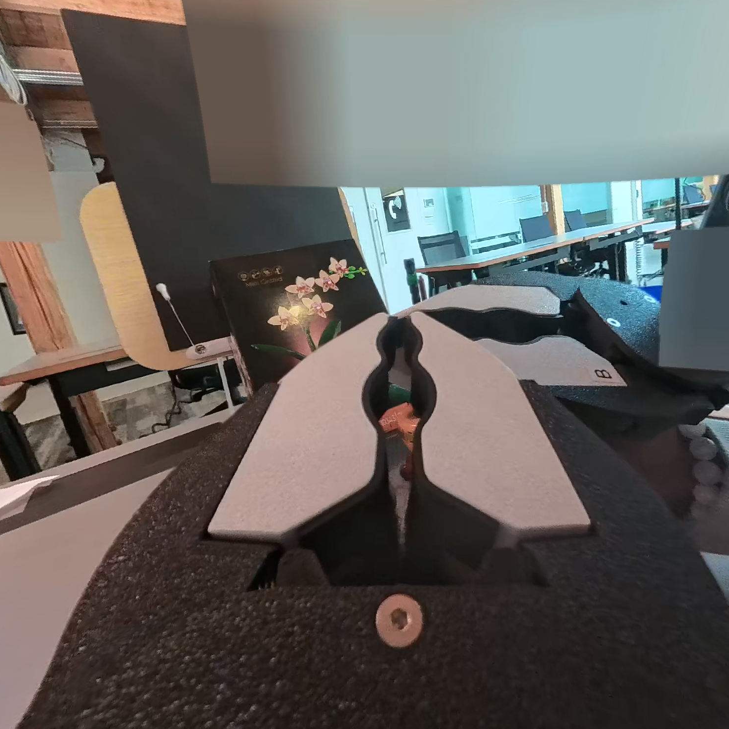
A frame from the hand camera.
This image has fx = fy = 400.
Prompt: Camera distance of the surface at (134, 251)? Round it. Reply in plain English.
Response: About 0.49 m from the camera.

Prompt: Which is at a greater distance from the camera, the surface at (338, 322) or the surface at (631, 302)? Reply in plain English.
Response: The surface at (338, 322), it's more distant.

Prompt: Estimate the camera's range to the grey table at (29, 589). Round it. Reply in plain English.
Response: Maybe 0.39 m.

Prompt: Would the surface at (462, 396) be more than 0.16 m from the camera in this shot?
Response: Nope

